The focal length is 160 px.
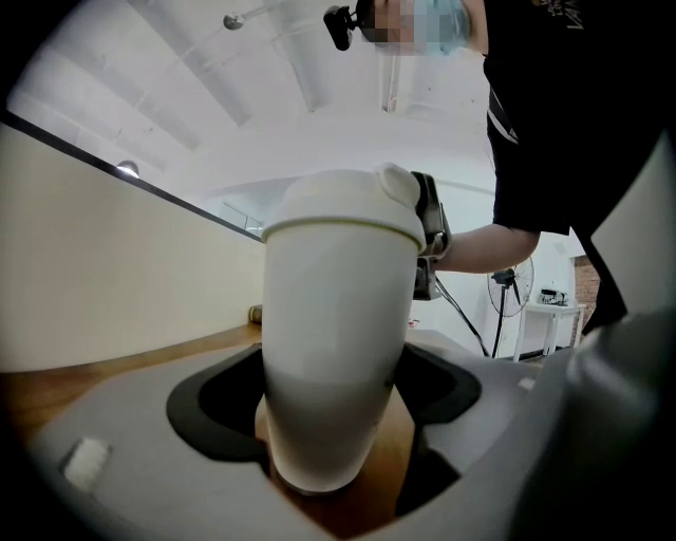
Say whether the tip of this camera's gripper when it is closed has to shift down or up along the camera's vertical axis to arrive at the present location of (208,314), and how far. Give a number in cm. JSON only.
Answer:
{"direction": "down", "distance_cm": 5.0}

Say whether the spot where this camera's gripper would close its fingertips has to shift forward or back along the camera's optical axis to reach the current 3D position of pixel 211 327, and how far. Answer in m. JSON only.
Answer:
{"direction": "forward", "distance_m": 0.189}

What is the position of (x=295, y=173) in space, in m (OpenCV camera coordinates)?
(-0.531, -1.246, 1.895)

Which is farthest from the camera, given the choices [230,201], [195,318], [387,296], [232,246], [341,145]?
[230,201]

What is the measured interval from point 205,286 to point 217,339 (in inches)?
4.55

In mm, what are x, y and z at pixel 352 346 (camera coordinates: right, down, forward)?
(7, 33, 64)

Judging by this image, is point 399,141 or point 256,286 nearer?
point 256,286

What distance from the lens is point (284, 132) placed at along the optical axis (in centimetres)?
204.5

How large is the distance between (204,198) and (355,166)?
8.923 ft

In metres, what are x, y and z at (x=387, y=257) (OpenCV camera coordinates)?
(0.021, -0.004, 0.064)

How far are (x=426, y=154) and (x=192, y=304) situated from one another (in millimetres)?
2497

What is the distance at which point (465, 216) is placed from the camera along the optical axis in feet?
4.87

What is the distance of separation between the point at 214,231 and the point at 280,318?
35.4 centimetres

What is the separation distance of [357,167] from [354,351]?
2125mm

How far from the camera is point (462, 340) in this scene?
137.3 cm

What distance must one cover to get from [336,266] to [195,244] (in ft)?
1.13

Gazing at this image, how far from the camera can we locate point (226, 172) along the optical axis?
2.18 meters

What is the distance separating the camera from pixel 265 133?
6.964 ft

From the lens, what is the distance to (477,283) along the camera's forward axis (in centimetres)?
139.1

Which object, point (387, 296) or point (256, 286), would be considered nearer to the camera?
point (387, 296)

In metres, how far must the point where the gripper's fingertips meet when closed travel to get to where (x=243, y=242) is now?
0.41

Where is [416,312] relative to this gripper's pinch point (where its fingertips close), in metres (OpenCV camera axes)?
(1.033, 0.516, 1.767)

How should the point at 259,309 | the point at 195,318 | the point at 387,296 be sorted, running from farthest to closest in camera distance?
the point at 259,309, the point at 195,318, the point at 387,296

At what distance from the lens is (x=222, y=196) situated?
2338 millimetres

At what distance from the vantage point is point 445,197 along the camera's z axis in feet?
5.08

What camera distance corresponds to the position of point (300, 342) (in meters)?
0.06

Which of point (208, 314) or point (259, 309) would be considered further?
point (259, 309)
